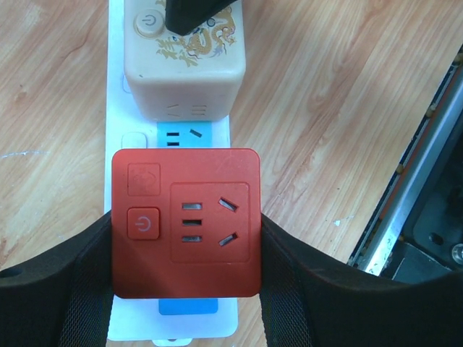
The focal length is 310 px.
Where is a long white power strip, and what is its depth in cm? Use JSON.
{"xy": [139, 324], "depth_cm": 17.4}
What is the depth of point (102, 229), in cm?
11.5
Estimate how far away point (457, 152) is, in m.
0.23
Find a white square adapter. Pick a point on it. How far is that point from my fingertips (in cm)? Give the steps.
Where the fingertips would meet: at (189, 215), depth ≈ 14.9 cm
White square adapter: at (184, 70), depth ≈ 13.9 cm
Forward = object depth − fingertip depth = 13.9 − 14.9 = -1.0 cm
Right of the fingertips ≈ -0.2 cm
Down from the fingertips ≈ -6.6 cm
Total distance = √(forward² + right² + down²) = √((-1.0)² + (-0.2)² + (-6.6)²) = 6.7 cm
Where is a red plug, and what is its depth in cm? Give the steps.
Location: (186, 213)
Opposite edges: (112, 223), (260, 223)
Apparent size = 260 − 112 = 148 px
Physical size ≈ 5.8 cm
Distance = focal length × physical size / apparent size = 310 × 5.8 / 148 = 12.1 cm
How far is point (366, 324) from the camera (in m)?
0.06
